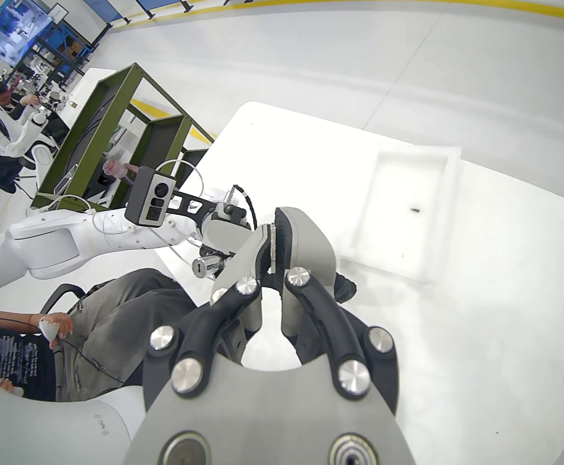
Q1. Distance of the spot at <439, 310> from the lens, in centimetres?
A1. 36.9 centimetres

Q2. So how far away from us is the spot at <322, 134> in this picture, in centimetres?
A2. 56.1 centimetres

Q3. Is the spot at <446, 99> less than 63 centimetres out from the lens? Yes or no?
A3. no

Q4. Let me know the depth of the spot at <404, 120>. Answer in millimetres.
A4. 1124 millimetres

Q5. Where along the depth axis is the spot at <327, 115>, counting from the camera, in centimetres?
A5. 131.1 centimetres

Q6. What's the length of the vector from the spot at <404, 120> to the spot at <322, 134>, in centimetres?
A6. 85.0 centimetres

